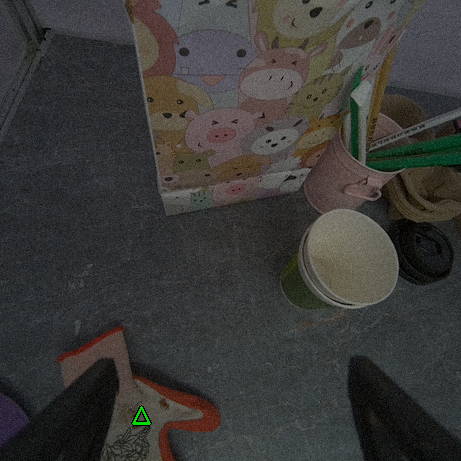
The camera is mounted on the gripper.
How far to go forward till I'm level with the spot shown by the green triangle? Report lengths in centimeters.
Approx. 8.9cm.
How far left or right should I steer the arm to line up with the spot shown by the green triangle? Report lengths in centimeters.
Roughly 8.5cm left for the spot shown by the green triangle.
